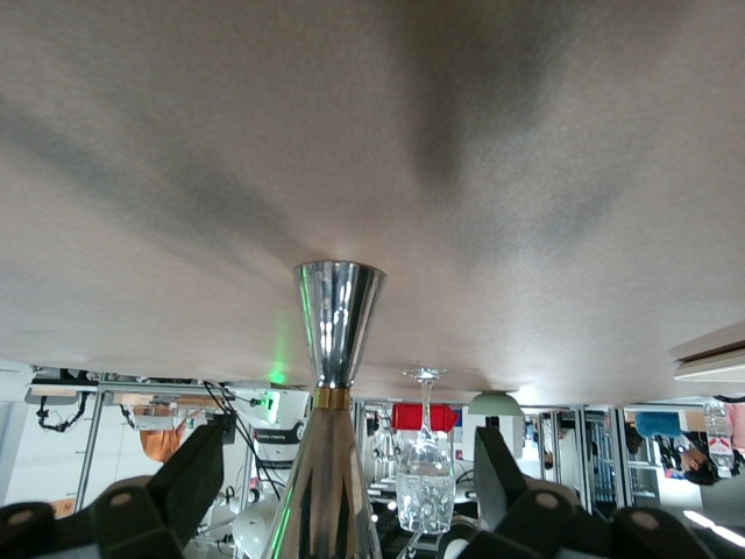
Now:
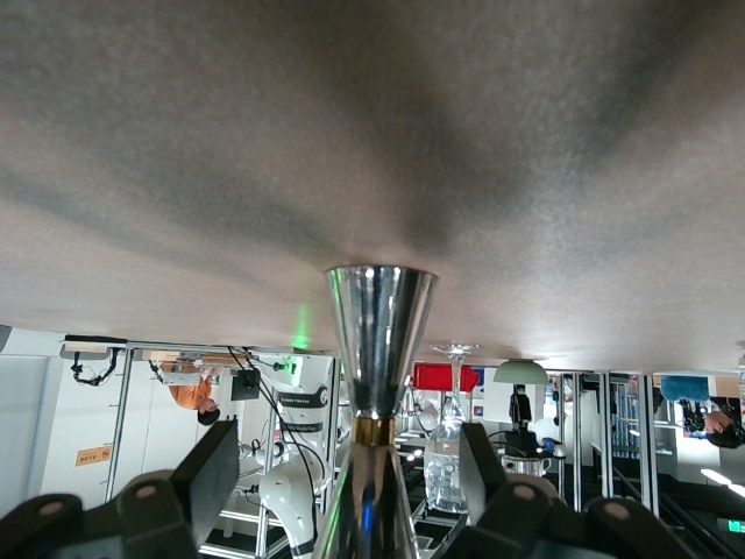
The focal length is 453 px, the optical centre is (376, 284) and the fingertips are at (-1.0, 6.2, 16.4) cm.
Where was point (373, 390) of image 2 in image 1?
[331, 363]
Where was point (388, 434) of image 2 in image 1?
[344, 401]
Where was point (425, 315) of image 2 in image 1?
[376, 301]
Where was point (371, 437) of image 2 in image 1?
[330, 403]
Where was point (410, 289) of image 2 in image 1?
[362, 280]
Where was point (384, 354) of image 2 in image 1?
[341, 332]
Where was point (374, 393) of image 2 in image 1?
[331, 365]
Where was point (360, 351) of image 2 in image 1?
[321, 330]
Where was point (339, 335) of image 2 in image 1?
[306, 331]
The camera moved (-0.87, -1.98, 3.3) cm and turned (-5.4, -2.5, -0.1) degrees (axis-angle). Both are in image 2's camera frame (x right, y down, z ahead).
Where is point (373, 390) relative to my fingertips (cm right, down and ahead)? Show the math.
Same point in image 1: (331, 363)
Lens distortion: small
Corrected for the turn = (331, 363) rotated by (5.4, 2.5, 0.1) degrees = (351, 319)
Shift in y = 319 - 390 = -71 px
Pixels from centre = 319 - 284 = 35 px
Depth = (focal length × move down - pixels from centre × move ahead) / shift = (453 × (-1.98) - 35 × 3.3) / (-71) = (-896.94 - 115.5) / (-71) = -1012.44 / (-71) = 14.3 cm
Right of the camera = (x - centre x) × depth / focal length = (373 - 376) × 14.3 / 453 = -0.1 cm
Down from the camera = (y - centre y) × depth / focal length = (390 - 284) × 14.3 / 453 = 3.3 cm
From the fingertips = (right, down, depth) - fingertips = (-0.1, 3.3, 14.3) - (-1.0, 6.2, 16.4) = (0.9, -2.9, -2.1) cm
Between the fingers? no
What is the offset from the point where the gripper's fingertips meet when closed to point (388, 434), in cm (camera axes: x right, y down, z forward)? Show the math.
Same point in image 1: (344, 401)
Lens distortion: small
Corrected for the turn = (344, 401) rotated by (5.4, 2.5, 0.1) degrees = (364, 356)
Shift in y = 356 - 434 = -78 px
Pixels from centre = 356 - 284 = 72 px
Depth = (focal length × move down - pixels from centre × move ahead) / shift = (453 × (-1.98) - 72 × 3.3) / (-78) = (-896.94 - 237.6) / (-78) = -1134.54 / (-78) = 14.5 cm
Right of the camera = (x - centre x) × depth / focal length = (388 - 376) × 14.5 / 453 = 0.4 cm
Down from the camera = (y - centre y) × depth / focal length = (434 - 284) × 14.5 / 453 = 4.8 cm
From the fingertips = (right, down, depth) - fingertips = (0.4, 4.8, 14.5) - (-1.0, 6.2, 16.4) = (1.4, -1.4, -1.9) cm
Between the fingers? maybe
